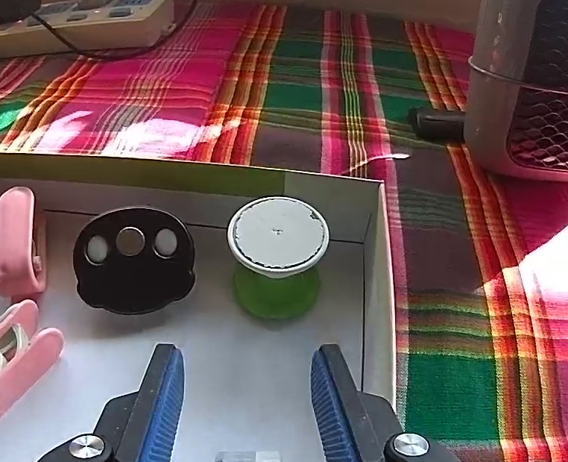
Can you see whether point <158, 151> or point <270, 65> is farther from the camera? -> point <270, 65>
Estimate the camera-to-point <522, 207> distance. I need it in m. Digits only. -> 0.225
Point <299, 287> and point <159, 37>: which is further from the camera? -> point <159, 37>
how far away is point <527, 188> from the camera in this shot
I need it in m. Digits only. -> 0.236
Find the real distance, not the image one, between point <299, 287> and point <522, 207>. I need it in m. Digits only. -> 0.141
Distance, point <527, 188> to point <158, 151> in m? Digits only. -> 0.208
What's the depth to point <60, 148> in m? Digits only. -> 0.241
